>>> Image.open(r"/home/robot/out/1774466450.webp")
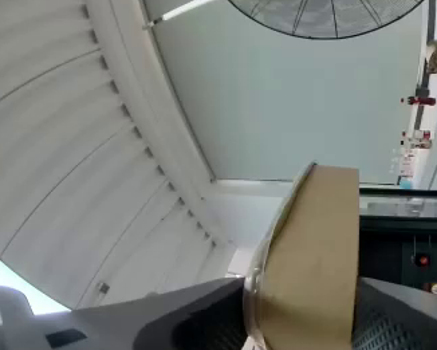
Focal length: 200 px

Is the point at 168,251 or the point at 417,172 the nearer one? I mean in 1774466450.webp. point at 417,172
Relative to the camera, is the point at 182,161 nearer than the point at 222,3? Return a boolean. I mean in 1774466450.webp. False
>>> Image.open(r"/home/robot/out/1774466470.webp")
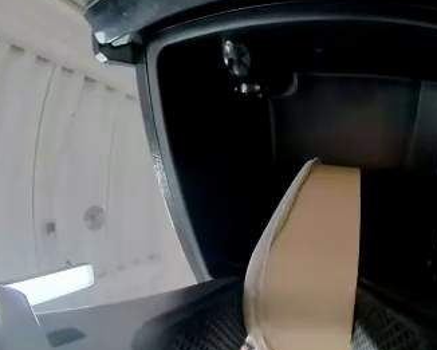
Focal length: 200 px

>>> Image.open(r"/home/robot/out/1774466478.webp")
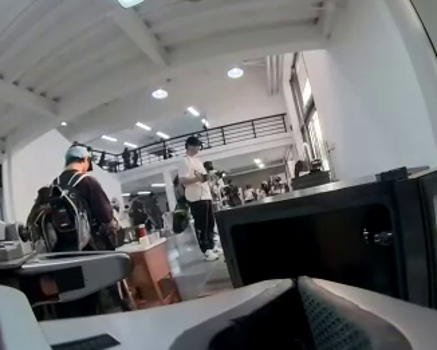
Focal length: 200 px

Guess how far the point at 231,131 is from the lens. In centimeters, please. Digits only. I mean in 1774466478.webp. 450
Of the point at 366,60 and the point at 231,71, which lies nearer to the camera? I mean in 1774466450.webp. point at 366,60
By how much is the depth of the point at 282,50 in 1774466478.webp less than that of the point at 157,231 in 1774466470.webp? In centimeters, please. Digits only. 52
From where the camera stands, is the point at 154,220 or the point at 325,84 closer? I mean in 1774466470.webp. point at 325,84
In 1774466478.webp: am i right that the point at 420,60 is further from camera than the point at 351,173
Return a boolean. False
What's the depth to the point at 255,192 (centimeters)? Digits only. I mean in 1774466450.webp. 234
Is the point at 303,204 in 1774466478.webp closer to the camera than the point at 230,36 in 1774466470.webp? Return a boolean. False
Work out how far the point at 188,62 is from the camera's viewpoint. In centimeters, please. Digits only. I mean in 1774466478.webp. 256
